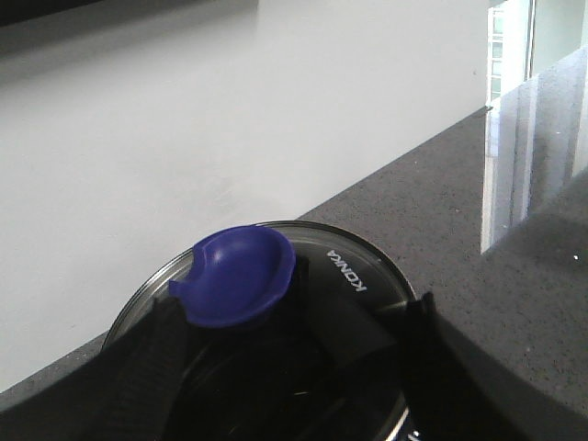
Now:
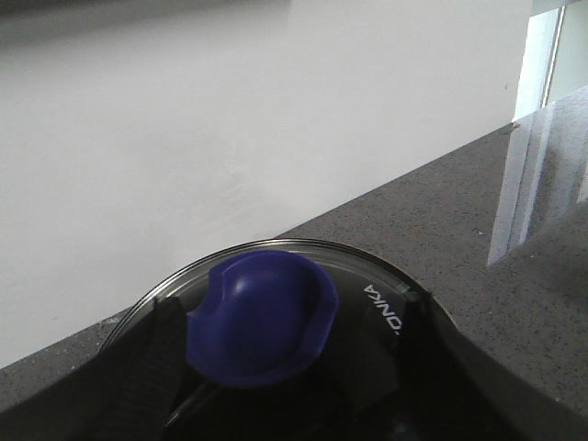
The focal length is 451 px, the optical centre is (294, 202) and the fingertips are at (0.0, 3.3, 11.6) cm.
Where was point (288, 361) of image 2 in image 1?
[256, 301]
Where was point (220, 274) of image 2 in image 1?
[202, 248]
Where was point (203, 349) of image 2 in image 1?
[194, 307]
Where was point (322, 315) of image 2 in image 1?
[283, 268]
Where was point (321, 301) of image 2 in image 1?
[282, 258]
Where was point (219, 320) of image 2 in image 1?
[203, 283]
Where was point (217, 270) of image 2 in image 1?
[199, 246]
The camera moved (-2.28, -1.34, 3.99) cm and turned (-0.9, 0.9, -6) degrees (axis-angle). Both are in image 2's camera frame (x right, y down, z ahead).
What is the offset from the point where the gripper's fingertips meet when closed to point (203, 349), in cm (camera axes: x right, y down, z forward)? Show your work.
Match in image 1: (194, 307)
Lens distortion: small
With the camera's turn undone = (194, 307) rotated by (0.9, -0.9, 6) degrees = (177, 289)
Disparity in y = 289 - 349 = -60 px
Pixels from centre = 289 - 202 = 87 px
Depth = (focal length * move down - pixels from centre * move ahead) / disparity = (451 * (-1.34) - 87 * 3.99) / (-60) = (-604.34 - 347.13) / (-60) = -951.47 / (-60) = 15.9 cm
Right of the camera = (x - centre x) * depth / focal length = (203 - 294) * 15.9 / 451 = -3.2 cm
Down from the camera = (y - centre y) * depth / focal length = (349 - 202) * 15.9 / 451 = 5.2 cm
Offset = (right, down, depth) - fingertips = (-3.2, 5.2, 15.9) - (0.0, 3.3, 11.6) = (-3.2, 1.9, 4.3) cm
Between the fingers? no
